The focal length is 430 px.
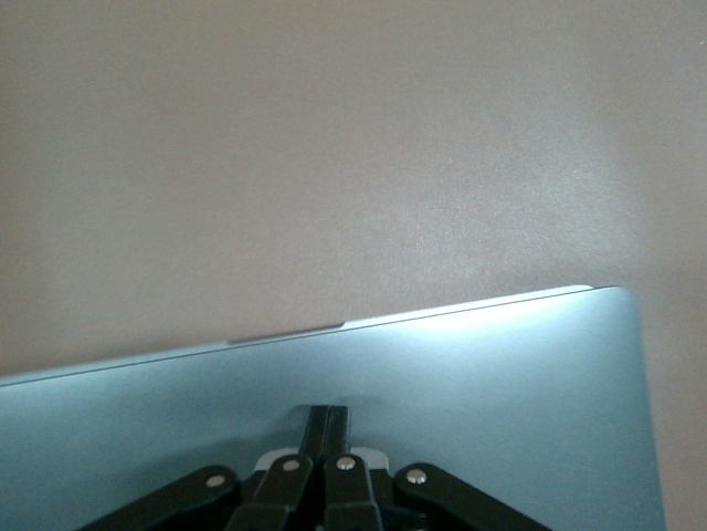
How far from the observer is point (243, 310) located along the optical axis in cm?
20.0

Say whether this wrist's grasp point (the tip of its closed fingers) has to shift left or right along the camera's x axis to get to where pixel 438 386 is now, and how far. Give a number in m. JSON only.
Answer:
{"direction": "right", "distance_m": 0.048}

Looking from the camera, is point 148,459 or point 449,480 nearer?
point 449,480

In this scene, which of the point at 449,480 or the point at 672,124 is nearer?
the point at 449,480

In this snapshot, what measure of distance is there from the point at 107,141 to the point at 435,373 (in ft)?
0.63

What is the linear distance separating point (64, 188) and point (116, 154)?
2.9 cm

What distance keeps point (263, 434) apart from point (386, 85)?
6.93 inches

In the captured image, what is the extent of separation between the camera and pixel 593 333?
203 mm

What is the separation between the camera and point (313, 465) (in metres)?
0.12

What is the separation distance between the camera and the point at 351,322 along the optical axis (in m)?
0.20

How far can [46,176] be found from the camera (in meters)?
0.20

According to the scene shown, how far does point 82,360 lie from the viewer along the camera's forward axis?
194 millimetres

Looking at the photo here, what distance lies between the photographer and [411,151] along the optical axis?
212 millimetres

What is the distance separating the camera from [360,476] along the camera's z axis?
11.2cm

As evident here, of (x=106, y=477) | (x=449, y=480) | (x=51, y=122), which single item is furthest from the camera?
(x=51, y=122)

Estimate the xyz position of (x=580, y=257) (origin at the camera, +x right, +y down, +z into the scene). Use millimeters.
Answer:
(111, -6, 211)

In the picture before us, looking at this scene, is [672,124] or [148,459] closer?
[148,459]

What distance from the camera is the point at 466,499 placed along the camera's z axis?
0.328 ft

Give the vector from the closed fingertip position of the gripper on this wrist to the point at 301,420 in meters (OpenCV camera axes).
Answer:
(-0.014, 0.005, 0.025)

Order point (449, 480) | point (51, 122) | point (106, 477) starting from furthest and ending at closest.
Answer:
point (51, 122)
point (106, 477)
point (449, 480)

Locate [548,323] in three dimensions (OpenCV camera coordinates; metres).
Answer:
(0.091, 0.025, 0.203)

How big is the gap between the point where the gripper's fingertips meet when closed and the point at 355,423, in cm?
3.0

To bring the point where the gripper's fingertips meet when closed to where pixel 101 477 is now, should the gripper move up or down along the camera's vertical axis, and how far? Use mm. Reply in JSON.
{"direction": "down", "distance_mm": 27}

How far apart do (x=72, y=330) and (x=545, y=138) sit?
0.25 m

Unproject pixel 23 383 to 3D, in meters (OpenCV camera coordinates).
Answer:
(-0.147, 0.050, 0.187)

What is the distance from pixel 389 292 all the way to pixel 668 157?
0.16 metres

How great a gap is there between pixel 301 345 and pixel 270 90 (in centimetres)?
12.6
